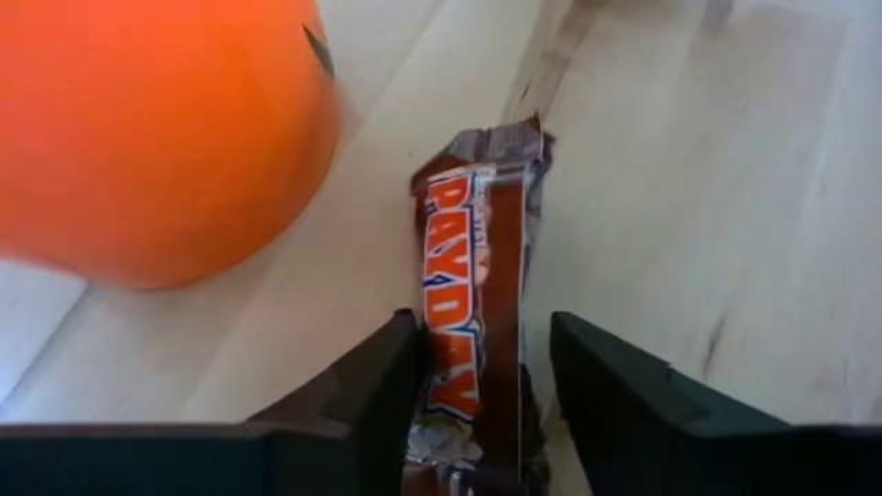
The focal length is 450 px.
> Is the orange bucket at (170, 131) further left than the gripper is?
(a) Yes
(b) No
a
